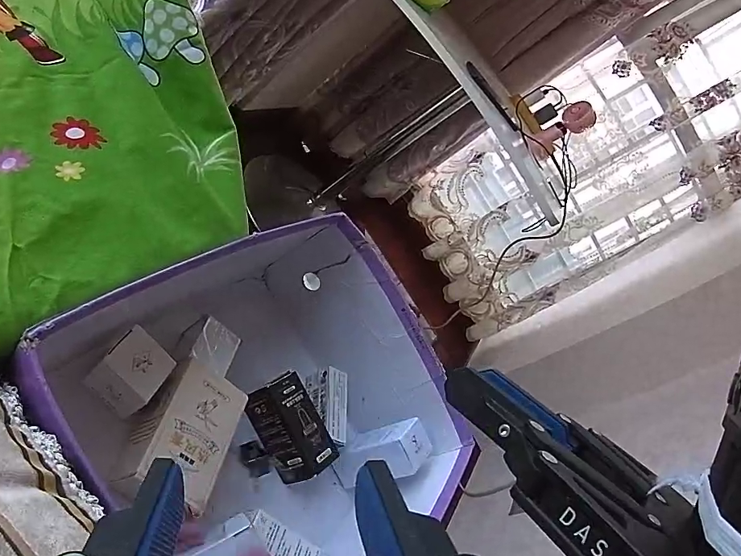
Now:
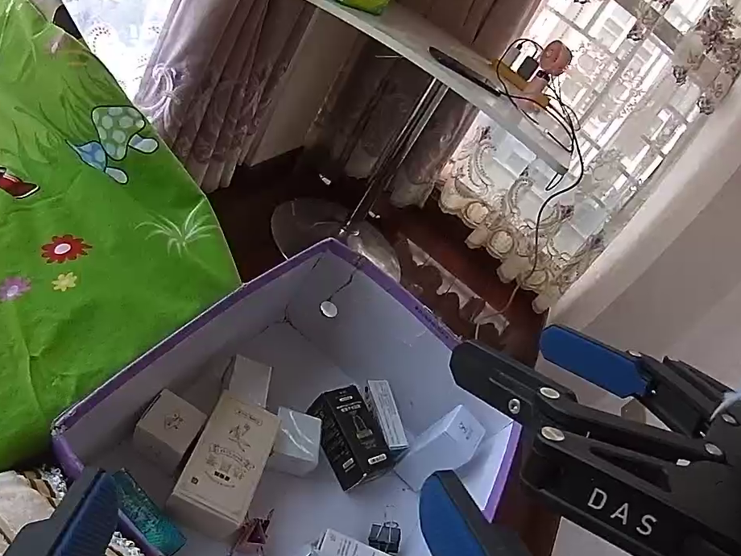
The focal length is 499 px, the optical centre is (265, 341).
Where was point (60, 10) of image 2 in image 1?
out of view
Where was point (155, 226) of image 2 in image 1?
[178, 141]
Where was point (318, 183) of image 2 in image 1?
[298, 148]
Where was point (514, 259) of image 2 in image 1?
[463, 282]
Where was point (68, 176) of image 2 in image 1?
[102, 57]
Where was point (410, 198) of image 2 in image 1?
[382, 192]
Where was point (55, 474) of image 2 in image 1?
[11, 393]
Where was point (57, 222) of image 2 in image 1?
[76, 103]
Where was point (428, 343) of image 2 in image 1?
[401, 346]
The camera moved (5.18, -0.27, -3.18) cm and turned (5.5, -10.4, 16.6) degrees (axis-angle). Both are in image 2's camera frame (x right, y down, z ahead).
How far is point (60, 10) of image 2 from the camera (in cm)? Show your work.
In image 1: out of view, so can't triangulate
Depth by eye ≈ 36.2 cm
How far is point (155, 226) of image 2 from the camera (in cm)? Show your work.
In image 1: (178, 141)
Lens distortion: too large to triangulate
Depth by eye ≈ 36.4 cm
